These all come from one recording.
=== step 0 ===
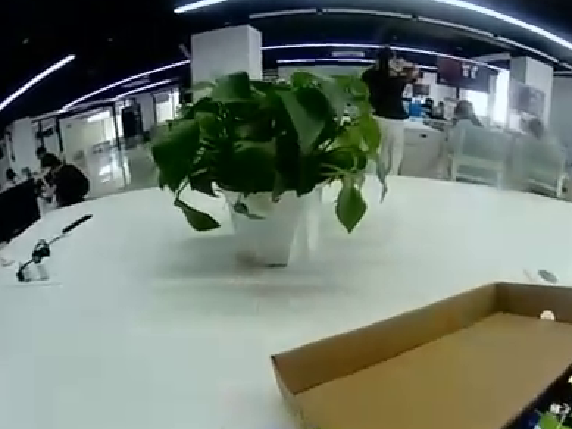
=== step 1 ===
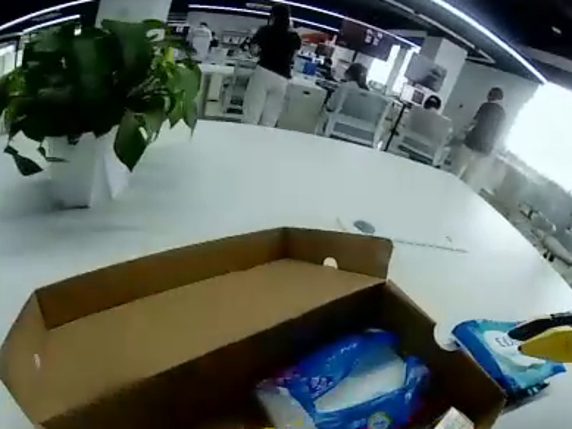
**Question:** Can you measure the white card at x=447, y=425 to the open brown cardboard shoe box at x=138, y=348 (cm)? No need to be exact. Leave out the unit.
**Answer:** 23

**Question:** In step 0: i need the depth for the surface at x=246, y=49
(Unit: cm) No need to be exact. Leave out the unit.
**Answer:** 470

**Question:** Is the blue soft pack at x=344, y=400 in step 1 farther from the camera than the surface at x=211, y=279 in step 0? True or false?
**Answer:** false

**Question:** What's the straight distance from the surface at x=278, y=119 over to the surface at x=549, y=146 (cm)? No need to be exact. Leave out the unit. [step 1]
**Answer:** 372

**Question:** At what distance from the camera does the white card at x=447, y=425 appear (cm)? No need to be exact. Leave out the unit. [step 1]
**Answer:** 16

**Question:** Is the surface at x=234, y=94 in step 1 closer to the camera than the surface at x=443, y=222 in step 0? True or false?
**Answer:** false

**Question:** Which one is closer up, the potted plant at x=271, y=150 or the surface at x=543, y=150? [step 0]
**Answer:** potted plant at x=271, y=150

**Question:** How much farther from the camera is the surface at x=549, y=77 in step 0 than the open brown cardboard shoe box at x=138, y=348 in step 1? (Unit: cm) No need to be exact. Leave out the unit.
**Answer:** 329

